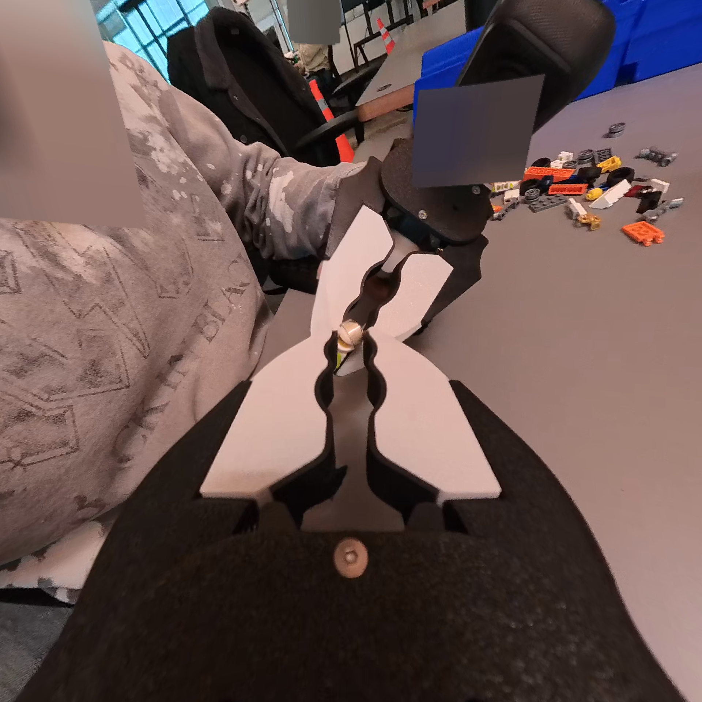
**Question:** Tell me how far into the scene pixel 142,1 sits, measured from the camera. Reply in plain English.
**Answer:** I'd say 173.4 inches.

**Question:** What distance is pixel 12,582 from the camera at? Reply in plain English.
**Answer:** The depth is 9.4 inches.

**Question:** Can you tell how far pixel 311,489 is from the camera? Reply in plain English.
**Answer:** 2.8 inches or so.

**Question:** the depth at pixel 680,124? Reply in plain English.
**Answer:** Roughly 12.8 inches.

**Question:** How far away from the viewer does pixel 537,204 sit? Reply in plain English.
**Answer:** Approximately 12.6 inches.

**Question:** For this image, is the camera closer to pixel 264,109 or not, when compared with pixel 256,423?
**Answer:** No.

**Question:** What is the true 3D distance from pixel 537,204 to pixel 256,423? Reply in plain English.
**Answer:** Roughly 14.8 inches in a straight line.

